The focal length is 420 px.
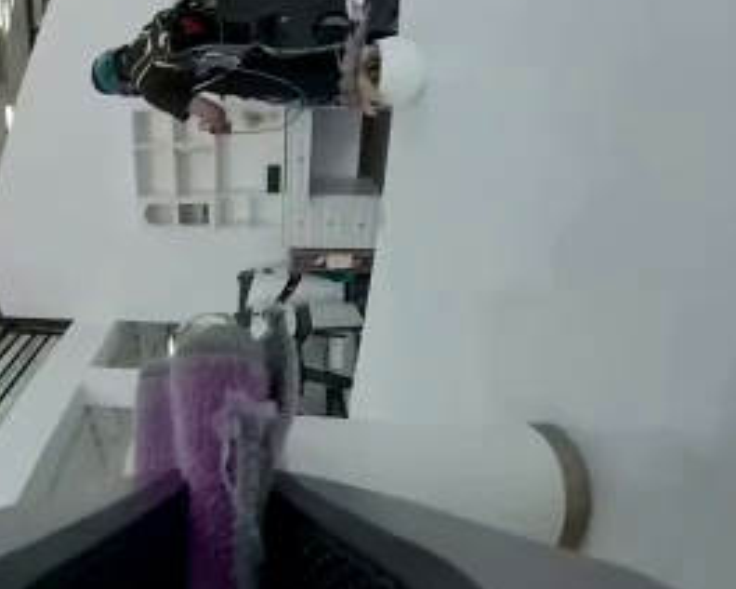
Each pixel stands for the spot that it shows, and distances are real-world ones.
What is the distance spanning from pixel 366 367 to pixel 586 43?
47.5 cm

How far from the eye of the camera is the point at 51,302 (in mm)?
3347

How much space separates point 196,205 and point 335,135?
1265 mm

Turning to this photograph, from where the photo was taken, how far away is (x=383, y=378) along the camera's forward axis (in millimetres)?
517

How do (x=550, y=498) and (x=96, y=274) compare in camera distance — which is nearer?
(x=550, y=498)

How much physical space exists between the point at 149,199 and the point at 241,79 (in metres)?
1.860

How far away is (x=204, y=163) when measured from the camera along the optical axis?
3028 millimetres

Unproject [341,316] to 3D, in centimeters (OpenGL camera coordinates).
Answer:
(-17.1, -14.9, -284.4)

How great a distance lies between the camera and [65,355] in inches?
120.02

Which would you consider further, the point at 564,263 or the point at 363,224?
the point at 363,224

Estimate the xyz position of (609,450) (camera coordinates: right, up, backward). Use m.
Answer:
(0.109, -0.067, -0.182)

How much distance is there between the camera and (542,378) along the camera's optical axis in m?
0.235

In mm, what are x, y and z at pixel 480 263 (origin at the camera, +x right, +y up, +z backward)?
(79, 21, -304)

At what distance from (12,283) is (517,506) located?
15.059 ft

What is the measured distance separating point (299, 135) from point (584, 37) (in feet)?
8.840

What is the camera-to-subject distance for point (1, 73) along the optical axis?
5.075 metres

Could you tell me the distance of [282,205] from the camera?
9.555 ft

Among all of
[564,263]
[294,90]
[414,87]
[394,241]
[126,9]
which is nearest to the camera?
[564,263]

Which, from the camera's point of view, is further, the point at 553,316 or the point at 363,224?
the point at 363,224

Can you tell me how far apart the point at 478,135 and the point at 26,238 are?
13.649ft

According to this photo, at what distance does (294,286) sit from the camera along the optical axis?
3.211 meters

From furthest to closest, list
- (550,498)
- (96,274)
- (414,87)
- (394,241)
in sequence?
(96,274) > (394,241) > (414,87) > (550,498)

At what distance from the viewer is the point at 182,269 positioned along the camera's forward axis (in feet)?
11.185
